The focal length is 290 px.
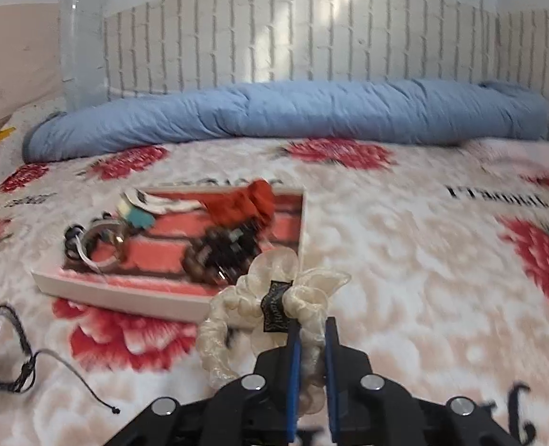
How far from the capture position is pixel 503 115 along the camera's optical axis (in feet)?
2.031

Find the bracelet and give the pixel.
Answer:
(6,351)

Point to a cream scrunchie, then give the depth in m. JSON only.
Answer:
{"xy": [262, 308], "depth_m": 0.134}

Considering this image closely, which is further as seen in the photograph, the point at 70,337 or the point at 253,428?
the point at 70,337

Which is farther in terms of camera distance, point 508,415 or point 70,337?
point 70,337

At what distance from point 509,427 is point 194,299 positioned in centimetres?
27.5

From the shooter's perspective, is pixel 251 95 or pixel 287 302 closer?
pixel 287 302

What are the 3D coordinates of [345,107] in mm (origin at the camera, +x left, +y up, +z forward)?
(-192, 330, 764)

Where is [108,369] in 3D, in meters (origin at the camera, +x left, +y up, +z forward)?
(0.150, -0.122, 0.203)

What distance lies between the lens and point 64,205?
511 mm

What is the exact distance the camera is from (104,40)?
1.046 meters

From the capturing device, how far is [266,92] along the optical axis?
84.8 centimetres

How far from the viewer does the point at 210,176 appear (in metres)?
0.561

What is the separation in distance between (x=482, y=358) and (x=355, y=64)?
3.887 ft

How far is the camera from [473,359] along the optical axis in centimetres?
18.2

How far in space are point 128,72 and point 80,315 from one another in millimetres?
1297

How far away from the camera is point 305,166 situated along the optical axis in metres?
0.563

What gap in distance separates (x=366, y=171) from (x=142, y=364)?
50.2cm

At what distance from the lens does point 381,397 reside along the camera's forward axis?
6.2 centimetres

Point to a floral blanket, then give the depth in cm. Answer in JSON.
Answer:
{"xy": [452, 270], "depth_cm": 28.2}
